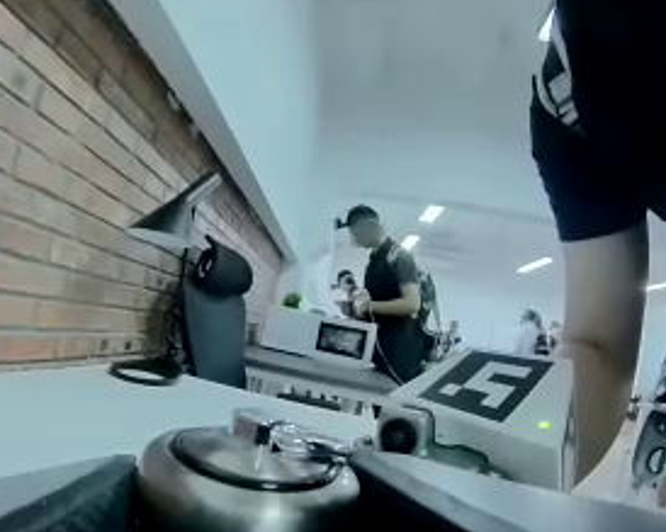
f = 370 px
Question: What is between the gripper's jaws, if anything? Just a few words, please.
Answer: A round metal container with a lid

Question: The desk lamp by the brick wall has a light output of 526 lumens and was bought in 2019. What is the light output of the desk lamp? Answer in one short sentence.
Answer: The desk lamp's light output is 526 lumens.

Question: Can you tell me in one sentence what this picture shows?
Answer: A gripper's view of a shiny metal container on a white tabletop in a bright room, with a desk lamp by a brick wall, a boxy device with a black-and-white marker, and people standing nearby.

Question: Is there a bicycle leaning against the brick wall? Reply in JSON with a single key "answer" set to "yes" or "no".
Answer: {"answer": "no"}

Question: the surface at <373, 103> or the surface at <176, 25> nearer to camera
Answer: That would be the surface at <176, 25>.

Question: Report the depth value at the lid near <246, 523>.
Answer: I'd estimate 0.07m.

